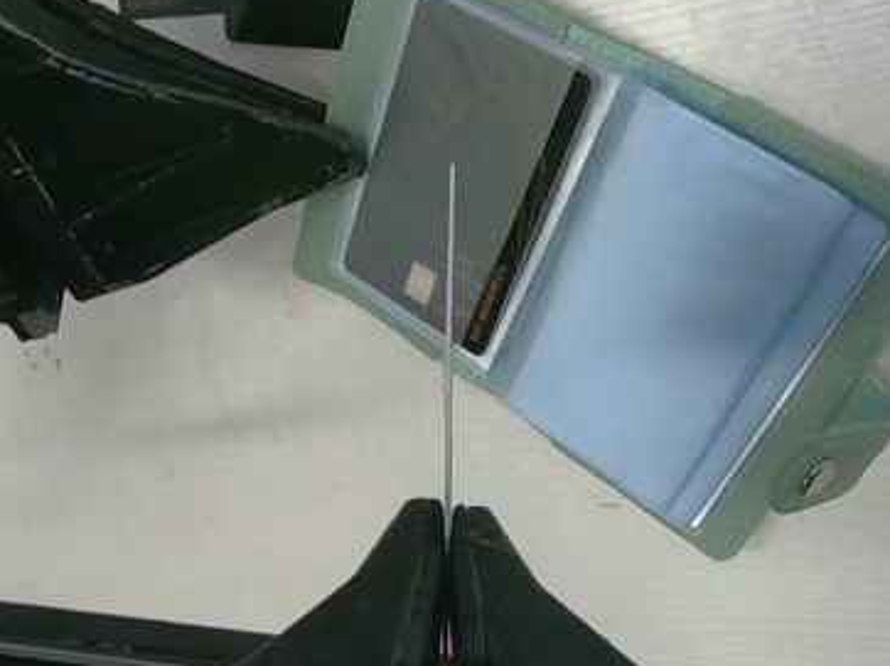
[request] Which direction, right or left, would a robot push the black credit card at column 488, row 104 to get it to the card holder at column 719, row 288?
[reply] right
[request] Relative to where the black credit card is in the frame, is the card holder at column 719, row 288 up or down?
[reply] down
